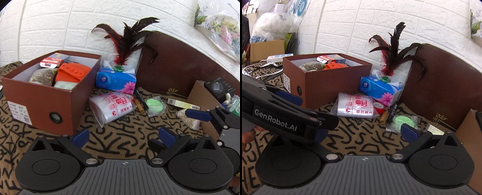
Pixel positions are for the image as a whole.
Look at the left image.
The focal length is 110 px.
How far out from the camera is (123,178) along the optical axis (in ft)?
0.154

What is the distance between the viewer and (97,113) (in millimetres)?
254

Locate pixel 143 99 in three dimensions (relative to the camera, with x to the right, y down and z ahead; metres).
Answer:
(0.066, -0.010, 0.391)

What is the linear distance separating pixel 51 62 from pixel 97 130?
0.219 metres

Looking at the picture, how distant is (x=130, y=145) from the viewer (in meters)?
0.225

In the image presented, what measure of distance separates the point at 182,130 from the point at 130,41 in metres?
0.322

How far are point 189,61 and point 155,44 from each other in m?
0.165

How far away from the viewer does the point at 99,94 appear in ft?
1.159

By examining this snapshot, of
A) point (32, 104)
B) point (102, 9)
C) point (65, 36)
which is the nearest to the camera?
point (32, 104)

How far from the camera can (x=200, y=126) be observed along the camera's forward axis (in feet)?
1.107

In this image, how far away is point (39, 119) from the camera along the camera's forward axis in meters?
0.167

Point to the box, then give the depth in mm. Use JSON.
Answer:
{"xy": [45, 99], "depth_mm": 145}

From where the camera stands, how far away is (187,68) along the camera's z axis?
0.409 m

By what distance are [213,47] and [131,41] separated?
0.404 m

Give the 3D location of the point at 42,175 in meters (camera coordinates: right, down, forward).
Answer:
(-0.044, 0.040, 0.038)

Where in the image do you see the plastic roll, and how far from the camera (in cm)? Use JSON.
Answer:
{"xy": [111, 105], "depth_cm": 26.6}

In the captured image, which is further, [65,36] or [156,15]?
[65,36]

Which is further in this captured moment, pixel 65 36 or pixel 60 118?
pixel 65 36

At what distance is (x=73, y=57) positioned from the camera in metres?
0.365
